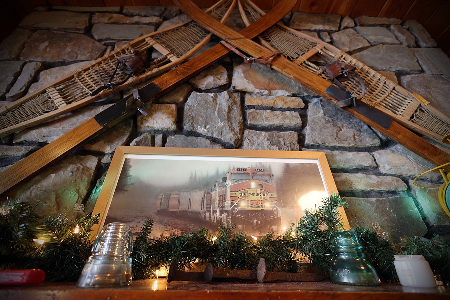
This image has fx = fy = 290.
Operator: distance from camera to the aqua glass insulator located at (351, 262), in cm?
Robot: 59.9 centimeters from the camera.
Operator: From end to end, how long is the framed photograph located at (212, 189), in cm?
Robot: Best guess, 70.5 centimeters.
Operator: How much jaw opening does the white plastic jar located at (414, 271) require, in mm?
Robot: roughly 68 millimeters
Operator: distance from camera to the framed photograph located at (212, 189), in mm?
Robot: 872 millimeters or so.
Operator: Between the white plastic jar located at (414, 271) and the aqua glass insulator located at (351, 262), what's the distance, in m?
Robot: The distance is about 0.115 meters.
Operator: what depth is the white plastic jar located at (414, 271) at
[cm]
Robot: It's roughly 56.9 centimeters from the lens.
